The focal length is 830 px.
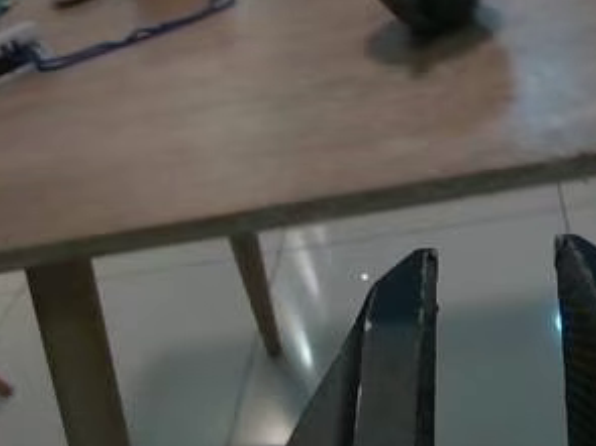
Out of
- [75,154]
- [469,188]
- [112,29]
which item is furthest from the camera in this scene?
[112,29]

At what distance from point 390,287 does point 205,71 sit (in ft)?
1.814

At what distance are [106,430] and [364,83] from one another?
1.258 ft

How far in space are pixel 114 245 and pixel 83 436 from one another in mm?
305

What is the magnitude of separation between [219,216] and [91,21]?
1.388ft

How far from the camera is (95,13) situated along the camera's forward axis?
830 mm

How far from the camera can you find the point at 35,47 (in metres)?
0.750

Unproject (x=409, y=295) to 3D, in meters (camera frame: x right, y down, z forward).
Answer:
(0.013, 0.008, 0.096)

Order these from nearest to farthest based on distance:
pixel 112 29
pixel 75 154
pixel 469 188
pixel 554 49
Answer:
pixel 469 188 < pixel 554 49 < pixel 75 154 < pixel 112 29

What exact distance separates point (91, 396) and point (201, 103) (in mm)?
277

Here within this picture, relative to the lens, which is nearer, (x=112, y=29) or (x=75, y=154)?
(x=75, y=154)

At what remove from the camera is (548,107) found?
0.454 meters

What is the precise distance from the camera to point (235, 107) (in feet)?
1.864

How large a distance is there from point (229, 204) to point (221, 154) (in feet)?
0.202

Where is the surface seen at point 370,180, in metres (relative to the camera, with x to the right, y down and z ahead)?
(0.040, -0.023, 0.448)

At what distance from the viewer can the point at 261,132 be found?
1.736 ft

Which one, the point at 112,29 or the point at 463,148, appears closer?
the point at 463,148

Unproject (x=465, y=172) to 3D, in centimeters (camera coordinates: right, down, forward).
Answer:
(8.7, -2.6, 42.7)

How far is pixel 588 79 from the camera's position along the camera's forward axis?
1.533ft

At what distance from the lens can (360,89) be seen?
21.29 inches

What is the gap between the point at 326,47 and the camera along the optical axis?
61.1 cm

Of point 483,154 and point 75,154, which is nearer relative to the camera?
point 483,154

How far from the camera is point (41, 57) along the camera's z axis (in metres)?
0.741
